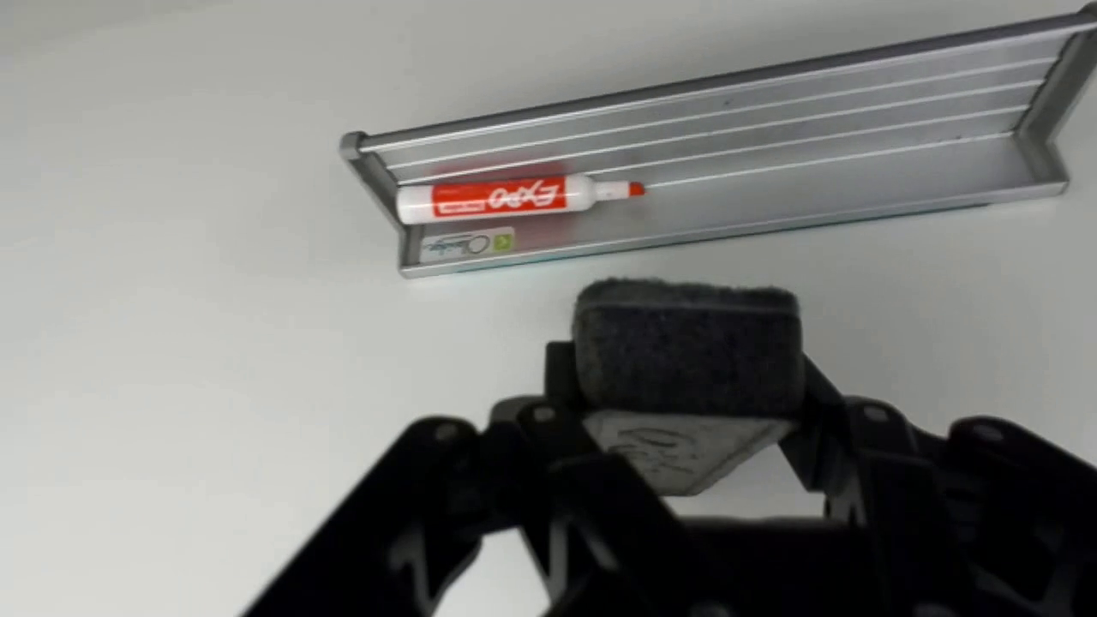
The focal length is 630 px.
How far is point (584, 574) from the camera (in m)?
0.089
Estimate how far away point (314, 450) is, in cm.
29.5
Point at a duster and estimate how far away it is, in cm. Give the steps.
Location: (686, 356)
Endpoints: (578, 387), (804, 387)
Size in the image = 804 − 578 = 226 px
Real size ≈ 4.6 cm
Distance from the camera = focal length × real size / size in the image = 630 × 4.6 / 226 = 12.8 cm
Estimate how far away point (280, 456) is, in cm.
29.8
